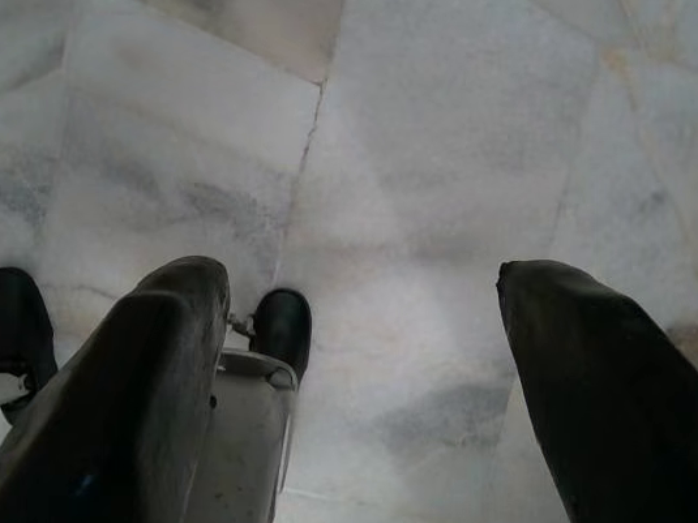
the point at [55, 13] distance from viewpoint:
60.1 centimeters
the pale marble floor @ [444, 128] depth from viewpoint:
63.3 centimeters
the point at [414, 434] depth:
65.3 centimeters
